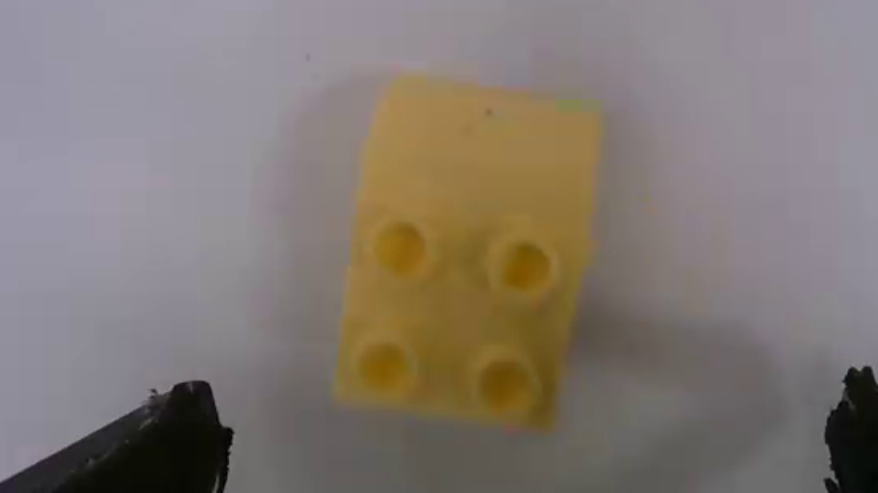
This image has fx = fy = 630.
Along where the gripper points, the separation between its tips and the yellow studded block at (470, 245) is 0.7 centimetres.
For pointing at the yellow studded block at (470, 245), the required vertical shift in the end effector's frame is up.
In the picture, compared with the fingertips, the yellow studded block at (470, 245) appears higher.
